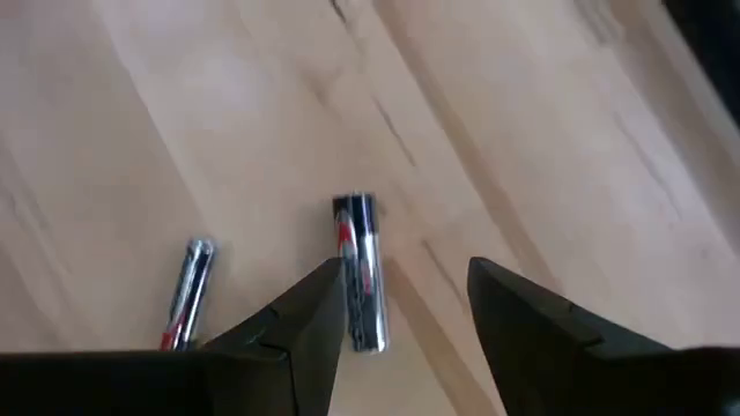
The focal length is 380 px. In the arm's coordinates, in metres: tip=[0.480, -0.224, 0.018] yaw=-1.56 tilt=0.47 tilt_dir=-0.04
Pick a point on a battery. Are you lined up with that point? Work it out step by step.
Battery: at (355, 217)
Where the gripper would land: (405, 269)
Offset right in the picture ≈ -0.017 m
Offset up in the picture ≈ 0.016 m
Picture right, in the arm's axes = (cos(yaw), sin(yaw)) = (cos(-1.56), sin(-1.56)) = (0.011, -1.000)
Picture up, in the arm's axes = (-sin(yaw), cos(yaw)) = (1.000, 0.011)
Move = offset right × picture right + offset up × picture up = -0.017 × (0.011, -1.000) + 0.016 × (1.000, 0.011) = (0.016, 0.017) m
Goal = tip + move = (0.480, -0.224) + (0.016, 0.017) = (0.496, -0.207) m
Distance to move = √(0.016² + 0.017²) = 0.023 m
Lined up (within 0.02 m)? 0.023 ≥ 0.02, so no
